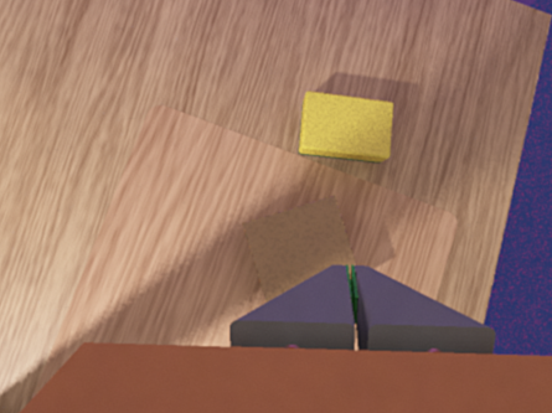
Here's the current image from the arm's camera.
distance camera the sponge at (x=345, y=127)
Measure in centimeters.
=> Approx. 45 cm.
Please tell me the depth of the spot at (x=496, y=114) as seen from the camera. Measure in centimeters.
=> Approx. 50 cm.
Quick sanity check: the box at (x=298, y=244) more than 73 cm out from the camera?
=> No.
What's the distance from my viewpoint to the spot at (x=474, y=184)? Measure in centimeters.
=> Approx. 49 cm.
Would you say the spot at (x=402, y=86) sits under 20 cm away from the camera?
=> No.
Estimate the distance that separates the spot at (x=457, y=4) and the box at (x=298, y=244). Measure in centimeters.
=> Approx. 35 cm.
